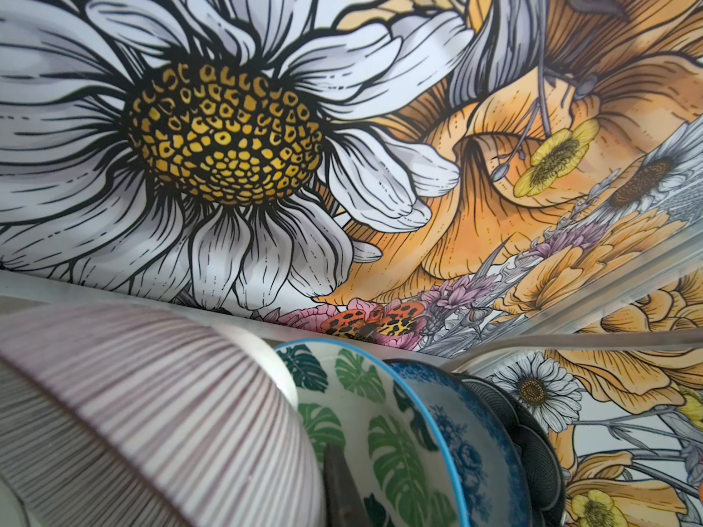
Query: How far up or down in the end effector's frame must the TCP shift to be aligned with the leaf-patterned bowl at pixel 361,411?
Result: It's 35 mm down in the gripper's frame.
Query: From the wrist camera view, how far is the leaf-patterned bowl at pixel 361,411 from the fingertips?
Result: 68 mm away.
